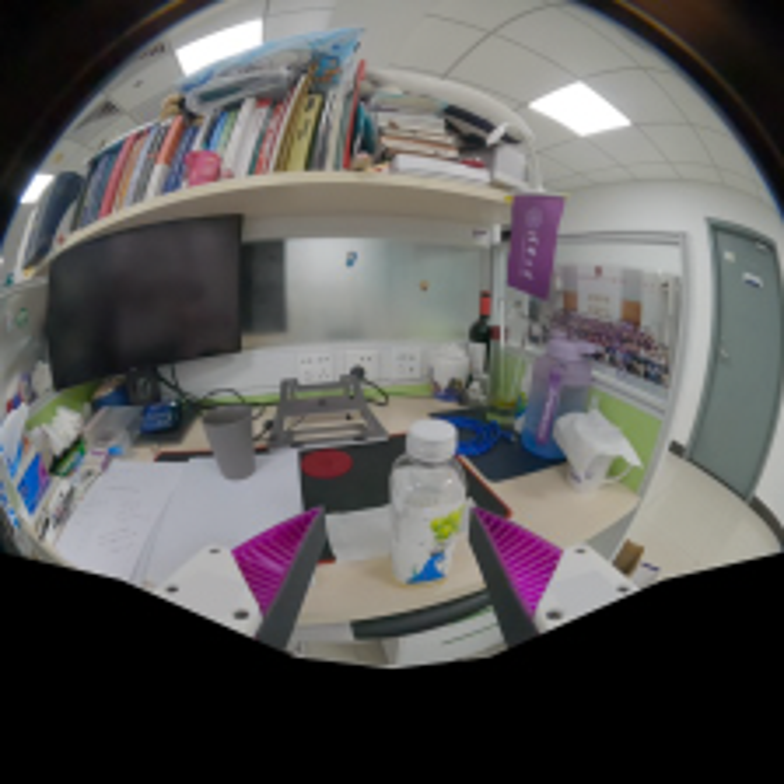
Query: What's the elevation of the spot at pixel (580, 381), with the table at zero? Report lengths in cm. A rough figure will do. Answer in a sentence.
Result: Its height is 16 cm.
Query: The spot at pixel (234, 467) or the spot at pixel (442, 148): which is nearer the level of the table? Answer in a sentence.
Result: It's the spot at pixel (234, 467).
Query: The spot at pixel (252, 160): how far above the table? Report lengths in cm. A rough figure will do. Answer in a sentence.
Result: It's 54 cm up.
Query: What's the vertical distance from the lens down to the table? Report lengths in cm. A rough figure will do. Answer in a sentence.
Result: The camera is at 29 cm.
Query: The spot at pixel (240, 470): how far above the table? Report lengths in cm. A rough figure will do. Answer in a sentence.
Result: Its height is 3 cm.
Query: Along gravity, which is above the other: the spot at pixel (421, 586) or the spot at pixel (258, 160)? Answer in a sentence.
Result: The spot at pixel (258, 160) is higher.
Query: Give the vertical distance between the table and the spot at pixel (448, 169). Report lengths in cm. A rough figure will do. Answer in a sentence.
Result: Its height is 52 cm.
